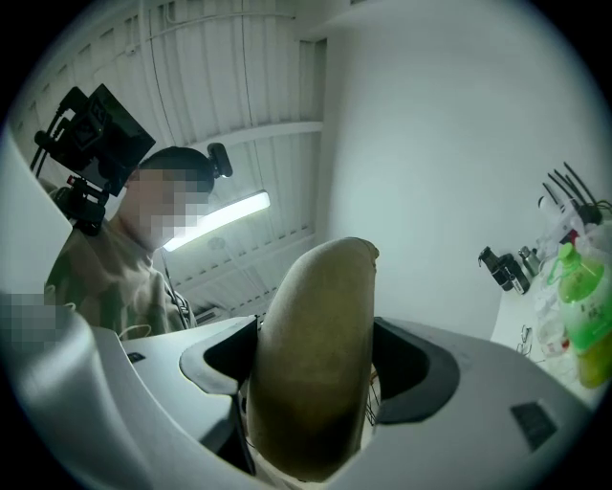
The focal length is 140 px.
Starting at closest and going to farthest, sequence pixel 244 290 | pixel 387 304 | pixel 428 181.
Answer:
1. pixel 428 181
2. pixel 387 304
3. pixel 244 290

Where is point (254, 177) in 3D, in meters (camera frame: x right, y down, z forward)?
(-0.628, -0.828, 1.540)

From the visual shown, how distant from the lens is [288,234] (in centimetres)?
257.3

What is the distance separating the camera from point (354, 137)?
1047 mm

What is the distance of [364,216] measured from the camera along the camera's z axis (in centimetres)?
140.1

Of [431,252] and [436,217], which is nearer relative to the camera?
[436,217]

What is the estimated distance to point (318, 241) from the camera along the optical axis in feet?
8.775

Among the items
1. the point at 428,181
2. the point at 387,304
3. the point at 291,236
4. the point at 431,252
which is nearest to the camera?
the point at 428,181

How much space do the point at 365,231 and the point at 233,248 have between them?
6.261 feet

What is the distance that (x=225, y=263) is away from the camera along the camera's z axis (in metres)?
2.229

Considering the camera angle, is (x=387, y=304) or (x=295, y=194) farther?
(x=295, y=194)

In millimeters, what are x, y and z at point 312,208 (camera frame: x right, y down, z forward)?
(67, -672, 2382)

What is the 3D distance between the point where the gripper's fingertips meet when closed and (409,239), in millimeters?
1254

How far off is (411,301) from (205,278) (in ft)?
9.529

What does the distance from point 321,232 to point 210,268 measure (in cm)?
196.2

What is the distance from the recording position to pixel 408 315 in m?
1.307

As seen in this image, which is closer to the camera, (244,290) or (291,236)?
(291,236)

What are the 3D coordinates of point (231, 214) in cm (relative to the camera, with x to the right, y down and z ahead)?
(-75.4, -32.7, 130.9)

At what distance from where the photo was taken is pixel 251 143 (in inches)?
49.21

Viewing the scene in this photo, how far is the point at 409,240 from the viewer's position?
1.039m

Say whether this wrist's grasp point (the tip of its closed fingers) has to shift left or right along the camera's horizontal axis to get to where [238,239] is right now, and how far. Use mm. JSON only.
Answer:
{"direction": "left", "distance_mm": 1049}

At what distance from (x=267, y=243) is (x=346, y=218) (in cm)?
142.8

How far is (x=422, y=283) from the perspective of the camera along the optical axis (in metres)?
1.053

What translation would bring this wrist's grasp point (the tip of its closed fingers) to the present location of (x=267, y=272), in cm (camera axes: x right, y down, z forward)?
(-88.2, 47.5, 293.5)

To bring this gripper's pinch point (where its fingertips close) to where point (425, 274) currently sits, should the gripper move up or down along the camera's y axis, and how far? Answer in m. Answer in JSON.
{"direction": "down", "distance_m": 0.165}

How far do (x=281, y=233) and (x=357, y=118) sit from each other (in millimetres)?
1938

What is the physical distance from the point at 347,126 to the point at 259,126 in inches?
31.55
